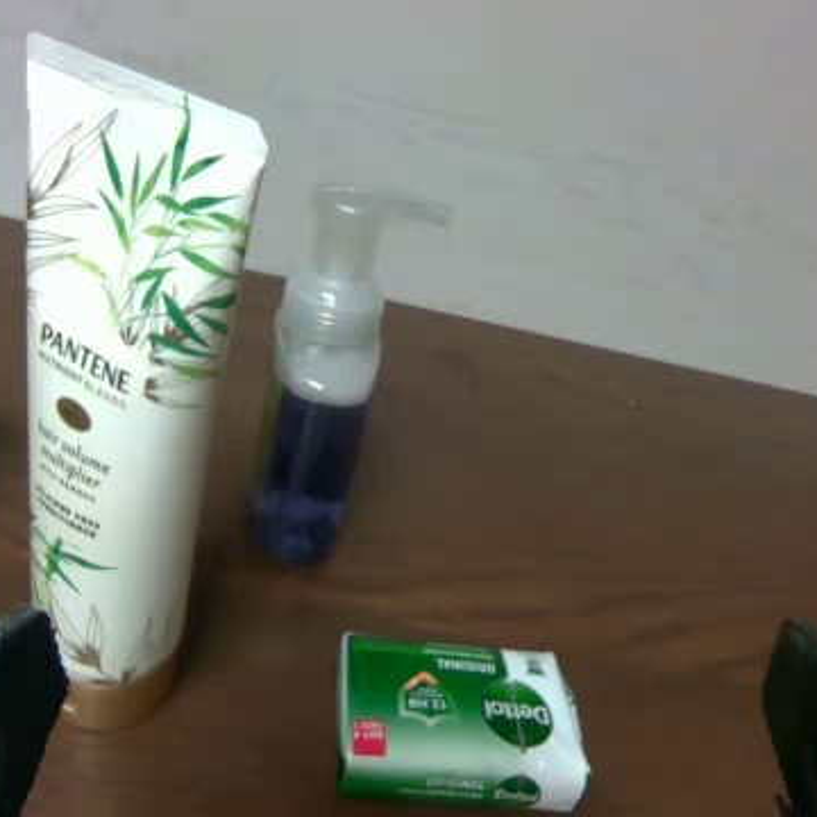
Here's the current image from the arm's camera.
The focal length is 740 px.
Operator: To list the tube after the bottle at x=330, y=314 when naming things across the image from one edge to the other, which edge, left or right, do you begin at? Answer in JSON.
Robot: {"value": "right"}
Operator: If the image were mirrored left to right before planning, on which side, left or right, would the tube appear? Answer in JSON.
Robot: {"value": "right"}
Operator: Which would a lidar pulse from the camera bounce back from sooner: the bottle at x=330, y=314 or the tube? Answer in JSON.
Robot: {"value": "the tube"}
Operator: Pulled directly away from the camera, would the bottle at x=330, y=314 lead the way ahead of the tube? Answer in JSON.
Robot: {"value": "yes"}
